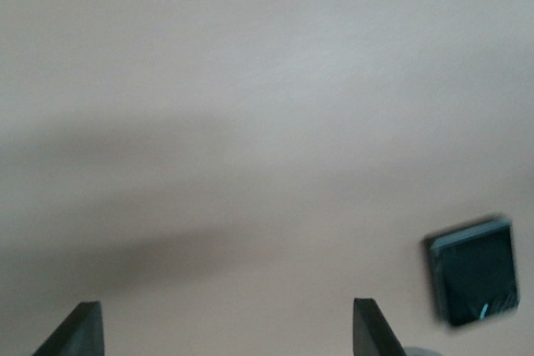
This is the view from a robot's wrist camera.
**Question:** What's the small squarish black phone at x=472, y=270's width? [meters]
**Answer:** 0.075 meters

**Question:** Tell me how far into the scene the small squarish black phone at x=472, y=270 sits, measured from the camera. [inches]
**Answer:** 13.6 inches

